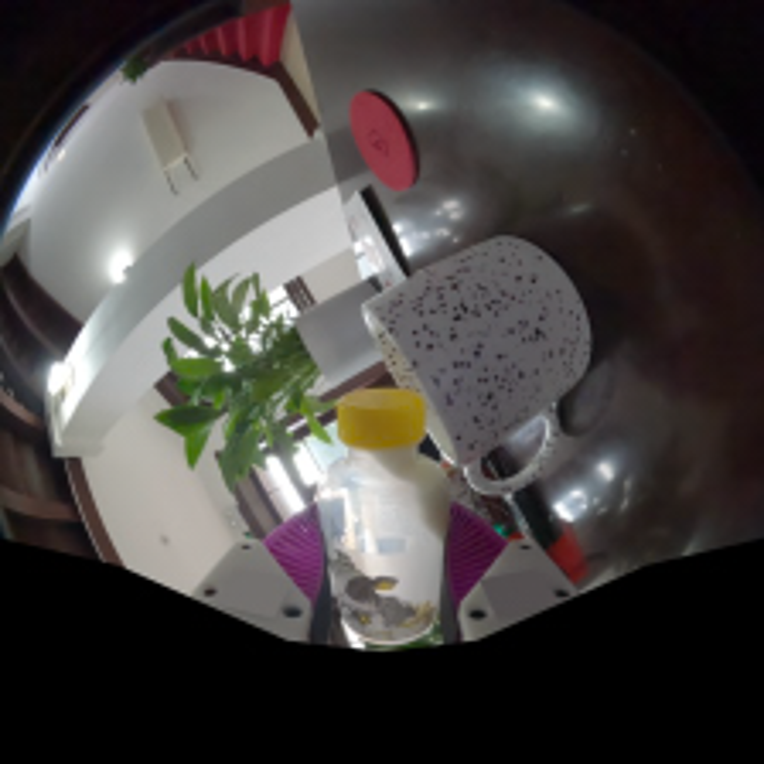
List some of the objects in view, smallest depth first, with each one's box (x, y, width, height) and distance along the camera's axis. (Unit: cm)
1. white speckled mug: [362, 235, 228, 260], 10.9 cm
2. red round coaster: [351, 92, 65, 99], 15.4 cm

